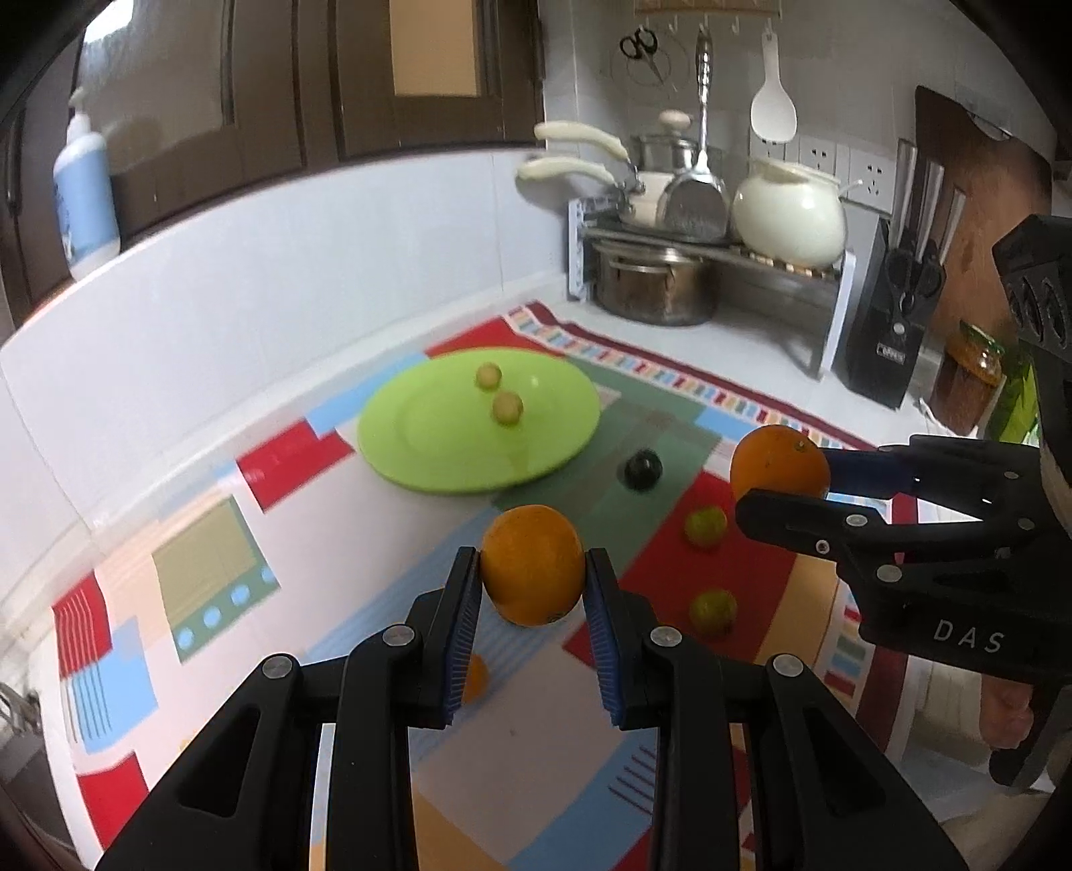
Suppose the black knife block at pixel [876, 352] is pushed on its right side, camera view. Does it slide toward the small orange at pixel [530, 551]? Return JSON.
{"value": "yes"}
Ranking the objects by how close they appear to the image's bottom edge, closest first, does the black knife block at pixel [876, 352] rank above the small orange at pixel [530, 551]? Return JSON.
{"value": "no"}
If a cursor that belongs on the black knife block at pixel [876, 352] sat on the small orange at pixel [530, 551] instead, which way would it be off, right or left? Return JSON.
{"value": "left"}
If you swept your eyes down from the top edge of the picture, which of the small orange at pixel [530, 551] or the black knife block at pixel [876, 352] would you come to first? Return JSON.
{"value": "the black knife block"}
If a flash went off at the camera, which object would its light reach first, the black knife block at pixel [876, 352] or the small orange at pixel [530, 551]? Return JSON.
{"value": "the small orange"}
